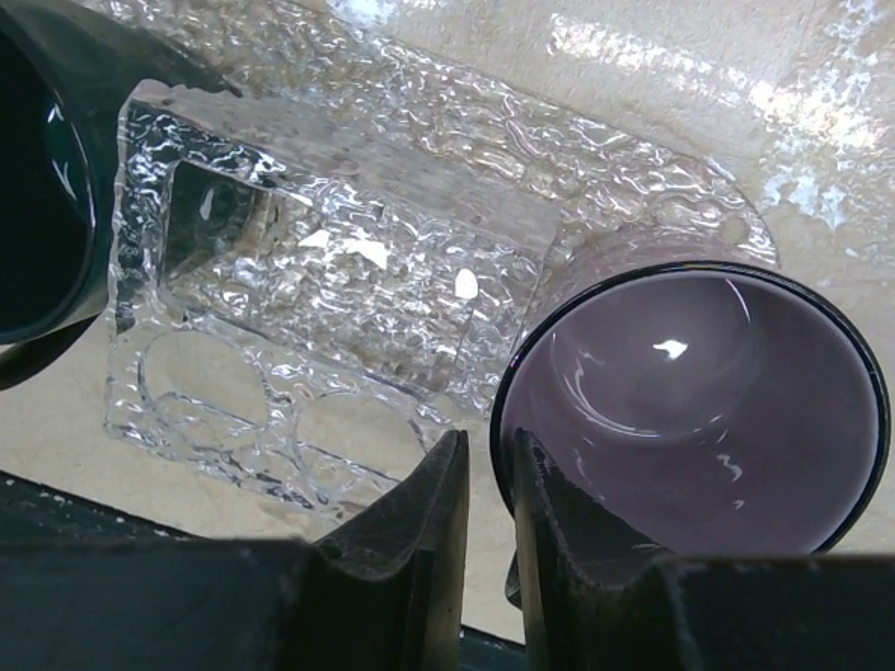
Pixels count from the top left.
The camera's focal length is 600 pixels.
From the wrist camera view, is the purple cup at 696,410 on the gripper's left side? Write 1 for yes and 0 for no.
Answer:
0
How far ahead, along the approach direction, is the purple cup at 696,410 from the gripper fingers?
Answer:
0.030 m in the pointing direction.
